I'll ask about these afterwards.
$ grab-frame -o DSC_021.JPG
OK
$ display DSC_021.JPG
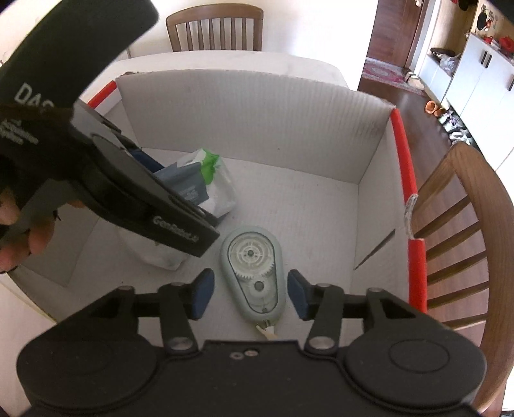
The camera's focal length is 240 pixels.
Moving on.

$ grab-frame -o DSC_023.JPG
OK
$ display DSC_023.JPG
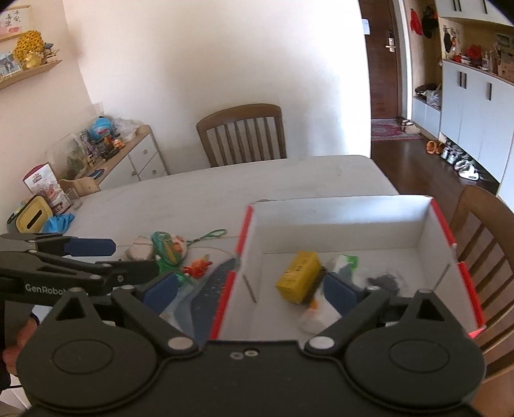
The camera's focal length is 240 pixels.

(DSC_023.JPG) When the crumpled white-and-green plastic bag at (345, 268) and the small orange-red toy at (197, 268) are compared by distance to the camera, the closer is the crumpled white-and-green plastic bag.
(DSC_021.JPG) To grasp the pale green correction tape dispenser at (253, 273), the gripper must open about 0.05m.
